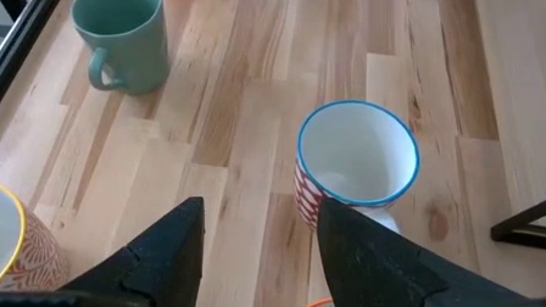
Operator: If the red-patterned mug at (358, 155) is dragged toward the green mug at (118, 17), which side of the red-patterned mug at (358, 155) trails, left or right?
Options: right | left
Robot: right
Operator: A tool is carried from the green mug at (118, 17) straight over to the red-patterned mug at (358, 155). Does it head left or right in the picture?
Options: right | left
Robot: right
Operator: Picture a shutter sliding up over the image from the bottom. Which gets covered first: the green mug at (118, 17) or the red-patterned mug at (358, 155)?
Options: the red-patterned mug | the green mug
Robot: the red-patterned mug
